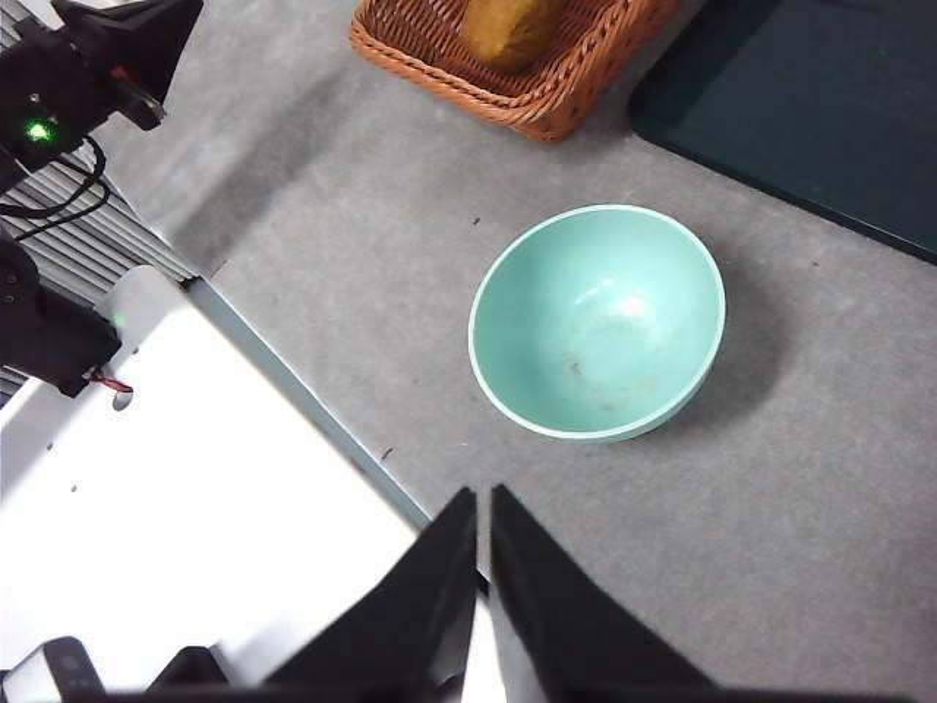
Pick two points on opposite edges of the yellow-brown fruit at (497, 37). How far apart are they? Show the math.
Actual size ≈ 6.1 cm
Edges: (460, 37), (554, 37)
Apparent size = 554 - 460 = 94 px
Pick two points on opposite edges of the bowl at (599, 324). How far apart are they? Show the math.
Actual size ≈ 12.1 cm
Edges: (469, 323), (725, 323)
Apparent size = 725 - 469 = 256 px
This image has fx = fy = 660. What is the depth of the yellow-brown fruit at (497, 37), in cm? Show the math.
Distance from the camera = focal length · actual size / apparent size = 660 · 6.1 / 94 = 42.8 cm
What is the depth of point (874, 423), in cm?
29.3
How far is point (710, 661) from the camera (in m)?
0.282
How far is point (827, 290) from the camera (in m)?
0.324
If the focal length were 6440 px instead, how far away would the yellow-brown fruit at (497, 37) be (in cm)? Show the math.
Distance from the camera = focal length · actual size / apparent size = 6440 · 6.1 / 94 = 417.9 cm
